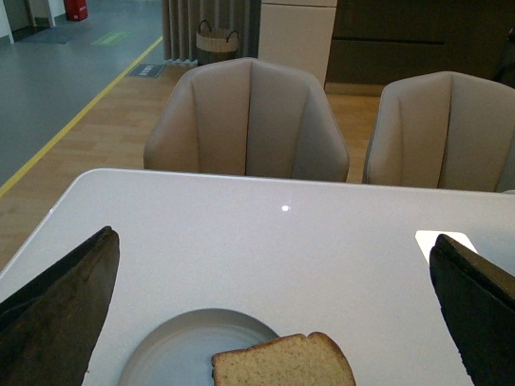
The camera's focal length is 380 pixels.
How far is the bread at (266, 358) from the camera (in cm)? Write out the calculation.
Physical size ≈ 14.0 cm
Edge pixels: (212, 358), (345, 358)
Size in pixels = 345 − 212 = 133 px
Distance = focal length × physical size / size in pixels = 380 × 14.0 / 133 = 40.0 cm
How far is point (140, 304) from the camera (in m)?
0.501
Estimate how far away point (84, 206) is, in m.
0.698
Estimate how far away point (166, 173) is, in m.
0.824
